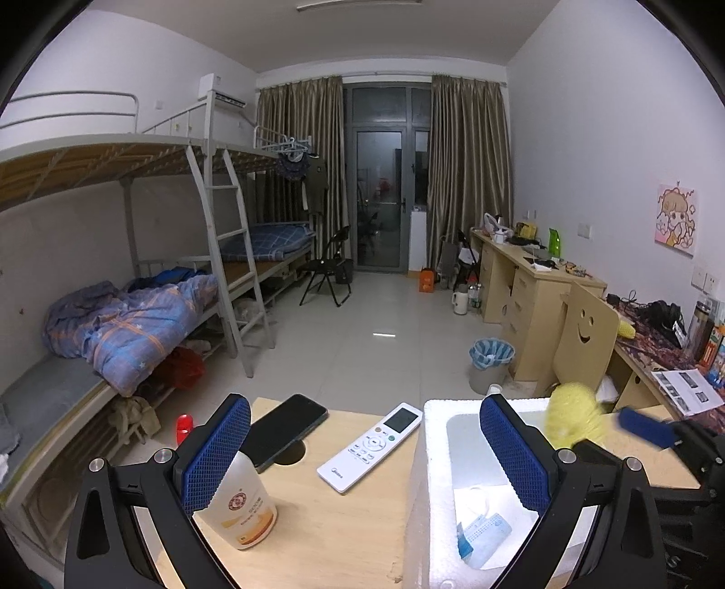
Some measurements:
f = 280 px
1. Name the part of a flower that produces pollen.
The anther.
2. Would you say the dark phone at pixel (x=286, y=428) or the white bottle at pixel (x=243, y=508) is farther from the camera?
The dark phone
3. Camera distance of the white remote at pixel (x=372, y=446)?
360 mm
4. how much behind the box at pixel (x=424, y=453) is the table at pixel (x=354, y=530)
54 mm
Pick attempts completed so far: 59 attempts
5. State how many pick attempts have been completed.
59 attempts have been completed so far.
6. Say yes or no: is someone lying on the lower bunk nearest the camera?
No, only bedding.
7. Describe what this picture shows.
A dormitory-style room with metal bunk beds on the left, desks along the right wall and a glass door between curtains at the back, seen past two gripper fingers over a wooden table holding a bottle, a phone, a remote and a white foam box.
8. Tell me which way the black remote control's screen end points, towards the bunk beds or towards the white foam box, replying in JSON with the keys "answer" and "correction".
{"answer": "towards the white foam box", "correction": "the remote control is white, not black"}
